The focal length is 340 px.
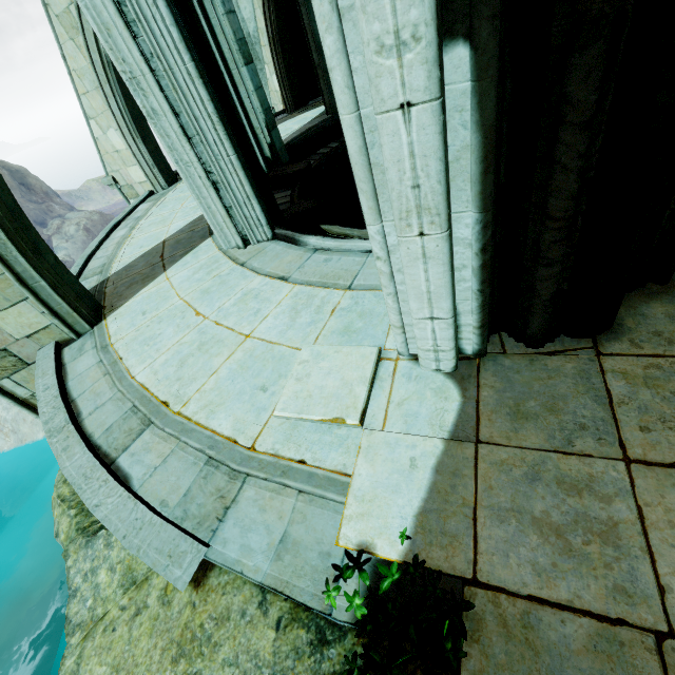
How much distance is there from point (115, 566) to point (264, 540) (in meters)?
1.93

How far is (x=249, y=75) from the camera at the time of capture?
22.3ft

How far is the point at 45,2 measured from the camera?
675cm

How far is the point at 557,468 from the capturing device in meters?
2.02

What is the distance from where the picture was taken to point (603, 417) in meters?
2.16

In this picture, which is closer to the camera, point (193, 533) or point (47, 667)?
point (193, 533)

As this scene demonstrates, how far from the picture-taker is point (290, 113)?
1178 centimetres

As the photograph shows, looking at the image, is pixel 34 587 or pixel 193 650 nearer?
pixel 193 650

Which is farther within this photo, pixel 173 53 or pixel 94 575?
pixel 173 53

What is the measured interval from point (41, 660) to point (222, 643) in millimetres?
30889

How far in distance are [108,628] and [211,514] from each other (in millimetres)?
937

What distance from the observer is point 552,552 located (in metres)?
1.77

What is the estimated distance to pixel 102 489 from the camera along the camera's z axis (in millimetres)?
2779

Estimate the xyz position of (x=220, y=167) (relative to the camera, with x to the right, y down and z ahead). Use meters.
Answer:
(-1.58, -2.30, 4.56)

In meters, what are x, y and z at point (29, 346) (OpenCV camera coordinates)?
(-4.32, 0.13, 4.73)

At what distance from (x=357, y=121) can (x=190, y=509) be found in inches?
110

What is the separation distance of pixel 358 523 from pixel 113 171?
11255mm

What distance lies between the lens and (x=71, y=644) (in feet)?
9.51

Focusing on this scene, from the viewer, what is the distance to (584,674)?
4.74ft

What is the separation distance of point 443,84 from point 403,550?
2.39 meters

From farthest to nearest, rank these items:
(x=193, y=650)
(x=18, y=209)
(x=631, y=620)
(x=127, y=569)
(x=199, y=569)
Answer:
(x=18, y=209), (x=127, y=569), (x=199, y=569), (x=193, y=650), (x=631, y=620)

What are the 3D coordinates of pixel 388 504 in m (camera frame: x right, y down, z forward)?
(0.33, 1.06, 2.15)

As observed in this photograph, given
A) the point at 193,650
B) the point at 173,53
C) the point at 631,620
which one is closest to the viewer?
the point at 631,620
